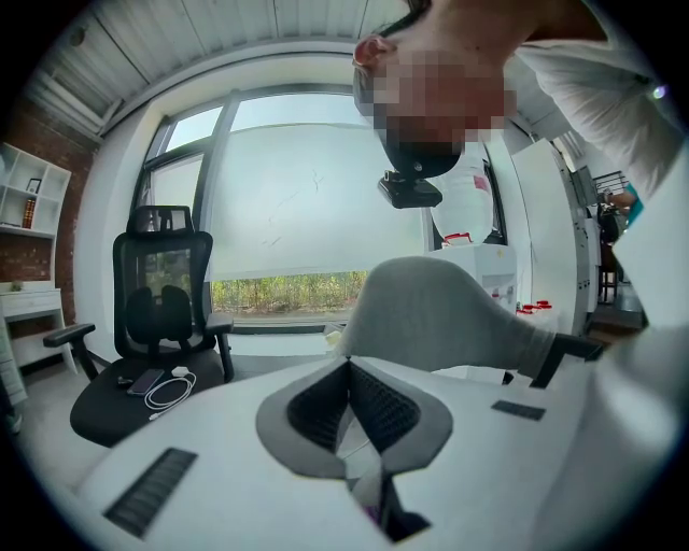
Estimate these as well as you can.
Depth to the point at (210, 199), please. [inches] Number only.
36.6
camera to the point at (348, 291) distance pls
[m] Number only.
1.100
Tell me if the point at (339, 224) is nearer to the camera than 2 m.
yes
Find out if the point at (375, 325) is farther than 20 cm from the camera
yes
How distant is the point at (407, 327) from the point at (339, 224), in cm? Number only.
89.3
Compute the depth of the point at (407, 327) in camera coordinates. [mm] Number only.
303
